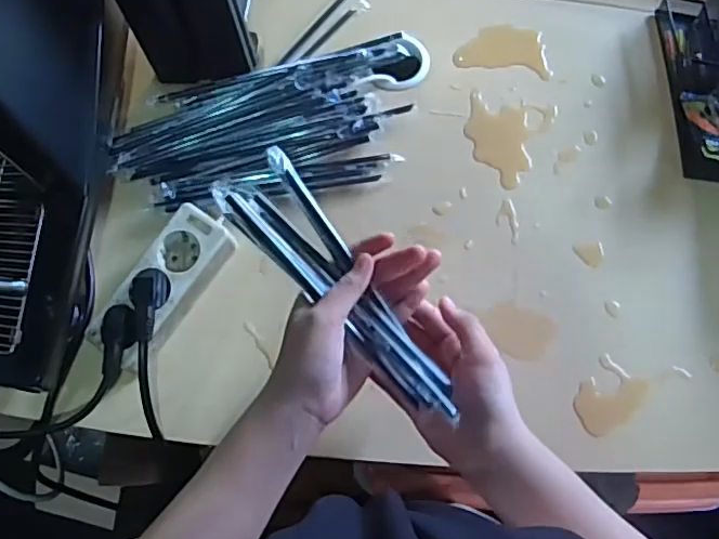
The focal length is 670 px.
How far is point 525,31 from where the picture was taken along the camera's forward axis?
656 mm

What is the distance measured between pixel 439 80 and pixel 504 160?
4.04 inches

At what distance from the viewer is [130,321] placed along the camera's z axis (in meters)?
0.52

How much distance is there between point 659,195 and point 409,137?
0.825 feet

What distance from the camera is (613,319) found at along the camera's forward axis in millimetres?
564

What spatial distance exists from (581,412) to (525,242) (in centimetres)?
15.7

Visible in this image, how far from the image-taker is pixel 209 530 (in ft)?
1.38

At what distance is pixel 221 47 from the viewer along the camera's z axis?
1.909 ft

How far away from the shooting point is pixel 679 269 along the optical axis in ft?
1.90

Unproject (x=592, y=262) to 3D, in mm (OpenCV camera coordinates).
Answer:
(213, -7, 580)

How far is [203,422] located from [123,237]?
0.617 feet

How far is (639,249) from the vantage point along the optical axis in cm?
58.4

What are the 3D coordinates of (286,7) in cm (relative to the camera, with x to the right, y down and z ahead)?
(-7.2, -28.0, 66.9)

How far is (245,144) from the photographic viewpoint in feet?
1.95

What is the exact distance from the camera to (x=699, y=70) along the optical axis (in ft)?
2.05

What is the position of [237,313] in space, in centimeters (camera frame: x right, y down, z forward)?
(-10.6, 3.9, 57.3)
